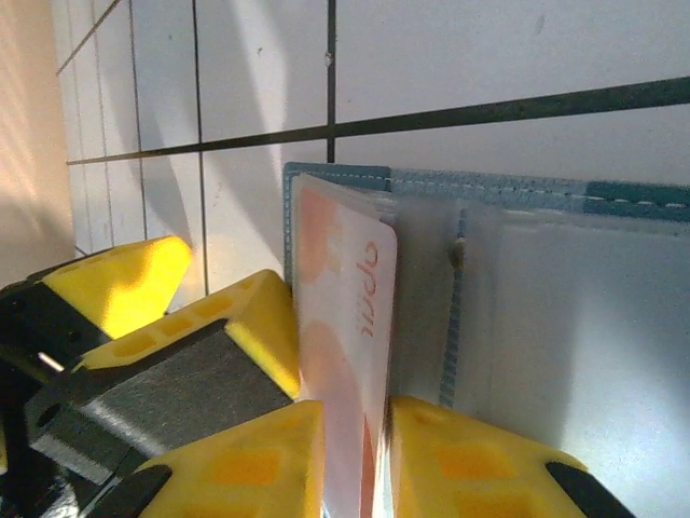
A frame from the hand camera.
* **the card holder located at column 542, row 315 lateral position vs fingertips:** 3.8cm to the right
